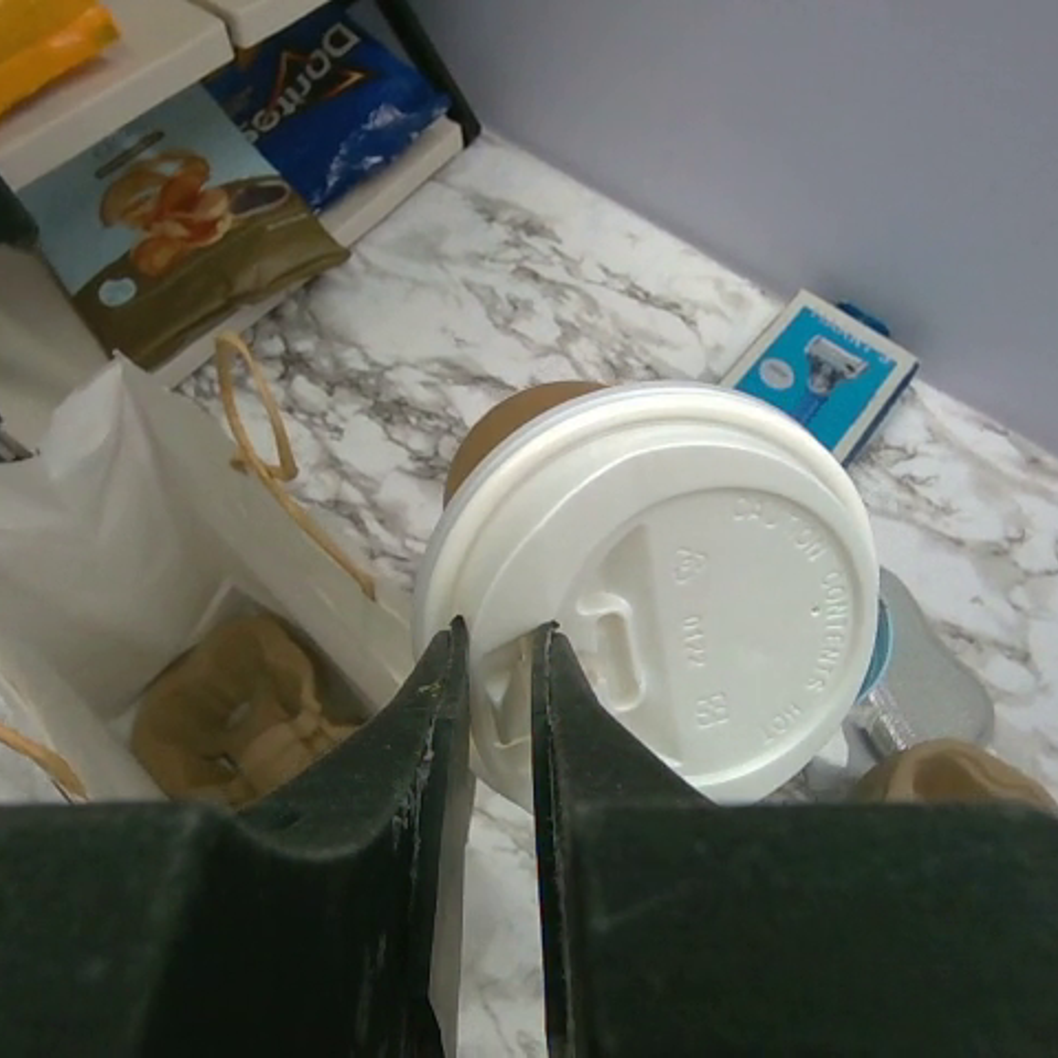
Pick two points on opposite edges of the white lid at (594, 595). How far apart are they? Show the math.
True span ≈ 8.3 cm
Edge pixels: (416, 601), (876, 587)
Apparent span = √((876 - 416)² + (601 - 587)²) = 460 px
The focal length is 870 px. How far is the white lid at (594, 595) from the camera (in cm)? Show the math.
Depth = focal length · true span / apparent span = 870 · 8.3 / 460 = 15.7 cm
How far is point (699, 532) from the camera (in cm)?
14.7
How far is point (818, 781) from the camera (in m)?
0.562
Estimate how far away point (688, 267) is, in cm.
77.5
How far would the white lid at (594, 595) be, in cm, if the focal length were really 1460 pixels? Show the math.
Depth = focal length · true span / apparent span = 1460 · 8.3 / 460 = 26.3 cm
